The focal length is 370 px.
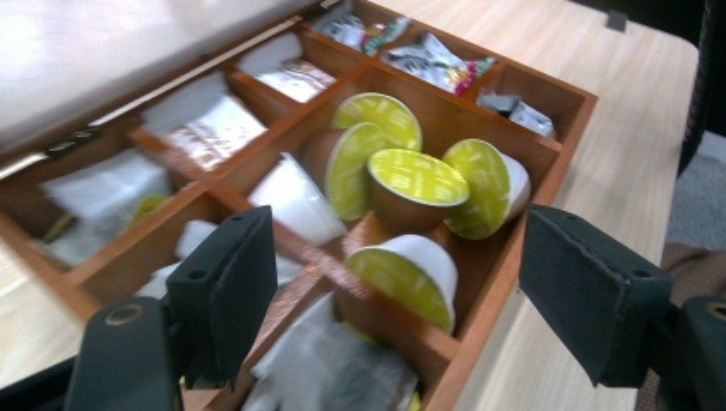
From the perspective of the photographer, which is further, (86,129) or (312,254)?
(86,129)

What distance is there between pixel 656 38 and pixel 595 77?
14.4 cm

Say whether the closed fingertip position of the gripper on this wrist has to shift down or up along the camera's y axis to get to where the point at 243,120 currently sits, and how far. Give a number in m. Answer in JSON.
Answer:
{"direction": "up", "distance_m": 0.055}

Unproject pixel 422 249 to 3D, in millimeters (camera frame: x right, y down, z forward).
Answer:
(24, 18, 154)

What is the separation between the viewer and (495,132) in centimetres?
20.8

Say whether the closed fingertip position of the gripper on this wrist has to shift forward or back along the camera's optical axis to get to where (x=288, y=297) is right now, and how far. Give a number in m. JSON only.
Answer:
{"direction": "forward", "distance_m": 0.020}

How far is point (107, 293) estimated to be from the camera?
13.7 centimetres

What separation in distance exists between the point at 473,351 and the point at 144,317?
102 mm

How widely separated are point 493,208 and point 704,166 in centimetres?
167.8

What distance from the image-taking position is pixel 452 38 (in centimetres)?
25.8

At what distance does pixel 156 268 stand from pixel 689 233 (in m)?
1.49

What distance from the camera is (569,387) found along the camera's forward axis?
0.17 m

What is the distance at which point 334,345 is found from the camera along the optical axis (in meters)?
0.13

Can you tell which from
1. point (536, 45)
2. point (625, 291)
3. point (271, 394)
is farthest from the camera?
point (536, 45)

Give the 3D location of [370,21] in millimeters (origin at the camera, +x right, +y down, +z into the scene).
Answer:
(5, -136, 274)

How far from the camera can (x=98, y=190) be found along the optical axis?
15.9 centimetres

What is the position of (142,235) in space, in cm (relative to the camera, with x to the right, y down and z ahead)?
(-8.5, 1.1, 14.2)

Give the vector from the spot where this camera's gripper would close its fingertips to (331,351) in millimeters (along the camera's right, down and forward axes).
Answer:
(-21, 43, 16)

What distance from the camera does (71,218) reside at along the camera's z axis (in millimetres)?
161

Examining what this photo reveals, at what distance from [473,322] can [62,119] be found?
189 mm

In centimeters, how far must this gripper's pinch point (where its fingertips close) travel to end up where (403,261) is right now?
3.6

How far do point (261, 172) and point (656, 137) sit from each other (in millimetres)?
310

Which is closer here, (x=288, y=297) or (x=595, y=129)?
(x=288, y=297)

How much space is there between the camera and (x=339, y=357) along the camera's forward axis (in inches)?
5.07

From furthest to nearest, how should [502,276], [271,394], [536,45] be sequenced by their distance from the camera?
[536,45] → [502,276] → [271,394]

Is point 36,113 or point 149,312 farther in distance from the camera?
point 36,113

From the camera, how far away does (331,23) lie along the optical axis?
261 mm
